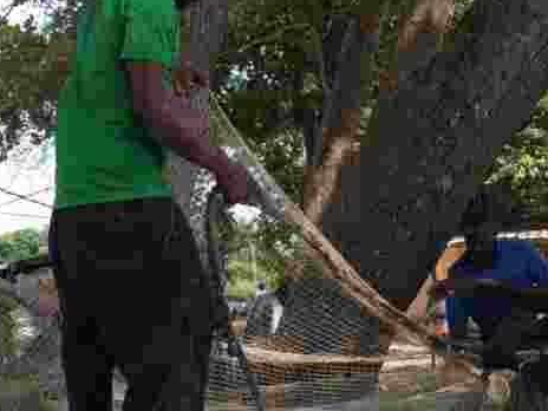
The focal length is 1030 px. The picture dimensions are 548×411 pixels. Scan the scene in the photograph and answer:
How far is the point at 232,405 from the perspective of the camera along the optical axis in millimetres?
3046

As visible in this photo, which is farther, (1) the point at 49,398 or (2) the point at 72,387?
(1) the point at 49,398

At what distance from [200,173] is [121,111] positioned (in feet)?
2.36

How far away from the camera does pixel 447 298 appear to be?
495 centimetres

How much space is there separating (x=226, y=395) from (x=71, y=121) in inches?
40.6

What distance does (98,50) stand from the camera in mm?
2316

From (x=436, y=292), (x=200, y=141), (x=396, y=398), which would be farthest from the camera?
(x=436, y=292)

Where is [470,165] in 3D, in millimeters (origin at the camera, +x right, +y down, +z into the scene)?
(727, -144, 3962)

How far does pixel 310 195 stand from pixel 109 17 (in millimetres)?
4308

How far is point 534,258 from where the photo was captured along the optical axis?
4874 millimetres

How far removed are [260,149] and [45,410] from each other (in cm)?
1167

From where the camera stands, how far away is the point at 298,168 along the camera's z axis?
1556cm

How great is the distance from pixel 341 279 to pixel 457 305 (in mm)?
1945

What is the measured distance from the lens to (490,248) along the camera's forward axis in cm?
479

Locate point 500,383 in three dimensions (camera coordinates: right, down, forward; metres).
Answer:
(0.77, 0.61, 3.59)

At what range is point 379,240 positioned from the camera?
13.0 ft

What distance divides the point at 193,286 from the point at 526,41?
2.05m

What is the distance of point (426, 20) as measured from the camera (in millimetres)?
5912

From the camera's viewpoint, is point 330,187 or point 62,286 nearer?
point 62,286

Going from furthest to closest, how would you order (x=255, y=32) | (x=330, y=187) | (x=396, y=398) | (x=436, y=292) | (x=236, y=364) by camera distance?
1. (x=255, y=32)
2. (x=330, y=187)
3. (x=436, y=292)
4. (x=396, y=398)
5. (x=236, y=364)

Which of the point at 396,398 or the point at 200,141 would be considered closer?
the point at 200,141

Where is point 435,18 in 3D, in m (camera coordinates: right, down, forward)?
(0.89, -1.04, 5.94)

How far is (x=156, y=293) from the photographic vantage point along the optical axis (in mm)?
2271
